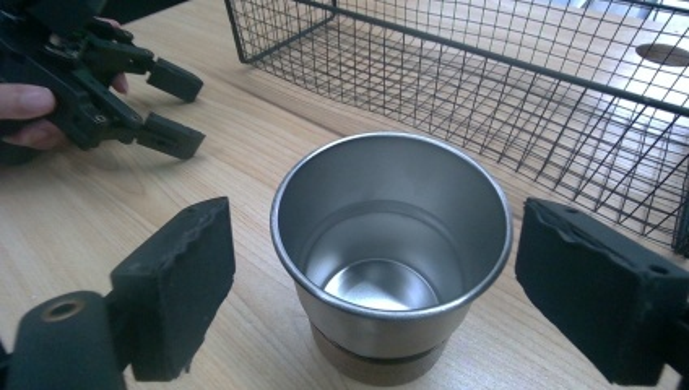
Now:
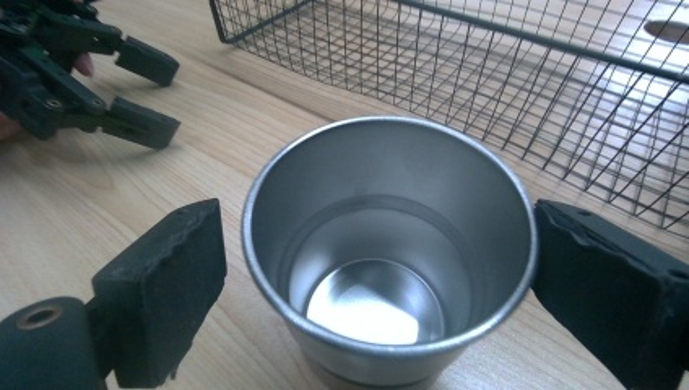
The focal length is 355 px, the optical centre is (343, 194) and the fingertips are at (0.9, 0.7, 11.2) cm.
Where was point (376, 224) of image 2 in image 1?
[381, 227]
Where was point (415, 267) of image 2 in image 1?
[414, 265]
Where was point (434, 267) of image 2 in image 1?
[431, 264]
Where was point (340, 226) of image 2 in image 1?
[349, 228]
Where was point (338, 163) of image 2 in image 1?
[348, 171]
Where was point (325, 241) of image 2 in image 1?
[336, 241]
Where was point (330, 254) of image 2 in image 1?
[340, 253]
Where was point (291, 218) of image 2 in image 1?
[307, 220]
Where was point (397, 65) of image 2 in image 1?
[402, 85]
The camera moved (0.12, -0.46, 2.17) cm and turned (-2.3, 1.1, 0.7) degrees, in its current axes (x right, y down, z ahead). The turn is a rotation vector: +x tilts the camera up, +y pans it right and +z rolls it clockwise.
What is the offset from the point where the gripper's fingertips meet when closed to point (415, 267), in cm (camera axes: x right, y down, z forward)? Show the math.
Same point in image 1: (414, 265)
Lens distortion: small
With the camera's turn undone = (414, 265) rotated by (2.3, -1.1, -0.7) degrees = (407, 249)
Disparity in y = 249 − 267 = -18 px
Pixels from centre = 249 − 194 = 55 px
Depth = (focal length × move down − pixels from centre × move ahead) / disparity = (355 × (-0.46) − 55 × 2.17) / (-18) = (-163.3 − 119.35) / (-18) = -282.65 / (-18) = 15.7 cm
Right of the camera = (x − centre x) × depth / focal length = (415 − 343) × 15.7 / 355 = 3.2 cm
Down from the camera = (y − centre y) × depth / focal length = (267 − 194) × 15.7 / 355 = 3.2 cm
From the fingertips = (right, down, depth) − fingertips = (3.2, 3.2, 15.7) − (0.9, 0.7, 11.2) = (2.3, 2.5, 4.5) cm
If I closed now, would that point be between the fingertips? no
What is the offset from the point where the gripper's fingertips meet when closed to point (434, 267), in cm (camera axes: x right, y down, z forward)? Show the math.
Same point in image 1: (431, 264)
Lens distortion: small
With the camera's turn undone = (431, 264) rotated by (2.3, -1.1, -0.7) degrees = (424, 248)
Disparity in y = 248 − 267 = -19 px
Pixels from centre = 248 − 194 = 54 px
Depth = (focal length × move down − pixels from centre × move ahead) / disparity = (355 × (-0.46) − 54 × 2.17) / (-19) = (-163.3 − 117.18) / (-19) = -280.48 / (-19) = 14.8 cm
Right of the camera = (x − centre x) × depth / focal length = (434 − 343) × 14.8 / 355 = 3.8 cm
Down from the camera = (y − centre y) × depth / focal length = (267 − 194) × 14.8 / 355 = 3.0 cm
From the fingertips = (right, down, depth) − fingertips = (3.8, 3.0, 14.8) − (0.9, 0.7, 11.2) = (2.9, 2.3, 3.6) cm
If I closed now, would that point be between the fingertips? no
